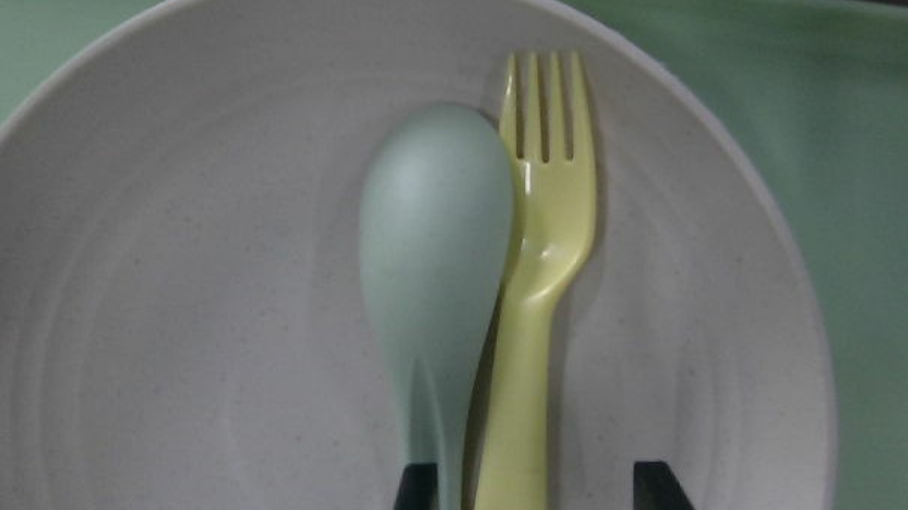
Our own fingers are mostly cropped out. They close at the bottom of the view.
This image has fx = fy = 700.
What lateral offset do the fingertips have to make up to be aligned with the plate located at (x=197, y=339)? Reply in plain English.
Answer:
The left-right offset of the plate located at (x=197, y=339) with respect to the end effector is 84 millimeters left.
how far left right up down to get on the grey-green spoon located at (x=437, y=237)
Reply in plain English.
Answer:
You point straight at the grey-green spoon located at (x=437, y=237) after moving 23 millimeters left and 61 millimeters up.
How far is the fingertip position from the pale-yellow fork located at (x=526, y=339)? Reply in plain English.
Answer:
The pale-yellow fork located at (x=526, y=339) lies roughly 38 millimeters from the fingertips.
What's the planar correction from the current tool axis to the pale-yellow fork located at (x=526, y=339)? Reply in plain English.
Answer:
To center the pale-yellow fork located at (x=526, y=339) on the tool axis, the gripper moves 2 millimeters left and 36 millimeters up.
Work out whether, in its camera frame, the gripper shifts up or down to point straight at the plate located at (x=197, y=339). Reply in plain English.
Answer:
The gripper, to aim squarely at the plate located at (x=197, y=339), must move in the image up.
